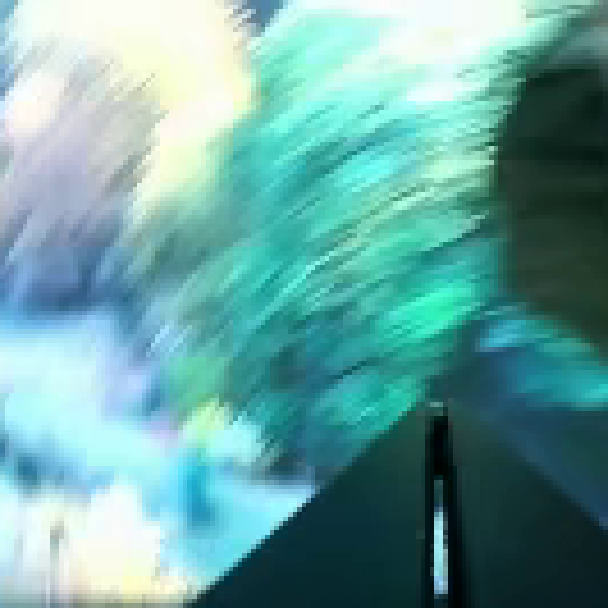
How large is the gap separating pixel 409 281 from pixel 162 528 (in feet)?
0.583

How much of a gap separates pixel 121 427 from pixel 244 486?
0.069 m

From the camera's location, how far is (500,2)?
0.419m

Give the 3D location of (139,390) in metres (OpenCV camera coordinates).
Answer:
(-0.079, 0.042, 0.505)

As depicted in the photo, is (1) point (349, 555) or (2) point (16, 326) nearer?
(1) point (349, 555)

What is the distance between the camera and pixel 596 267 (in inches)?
16.50

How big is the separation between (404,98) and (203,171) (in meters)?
0.099

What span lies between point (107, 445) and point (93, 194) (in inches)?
4.86

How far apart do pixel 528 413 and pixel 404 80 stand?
0.149 metres

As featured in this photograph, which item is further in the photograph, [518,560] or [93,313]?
[93,313]

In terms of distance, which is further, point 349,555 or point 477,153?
point 477,153

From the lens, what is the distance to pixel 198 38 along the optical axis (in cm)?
46.7

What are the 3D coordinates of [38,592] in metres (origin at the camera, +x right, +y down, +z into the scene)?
(-0.137, 0.149, 0.543)

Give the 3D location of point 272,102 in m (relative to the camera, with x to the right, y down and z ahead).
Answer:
(-0.014, -0.088, 0.459)

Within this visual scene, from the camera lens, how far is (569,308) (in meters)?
0.426

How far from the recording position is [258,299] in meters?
0.476

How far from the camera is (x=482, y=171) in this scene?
431 millimetres

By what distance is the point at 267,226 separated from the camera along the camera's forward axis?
18.46 inches

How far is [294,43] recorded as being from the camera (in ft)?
1.482

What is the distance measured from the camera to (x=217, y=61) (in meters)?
0.465

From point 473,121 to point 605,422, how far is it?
13.5cm
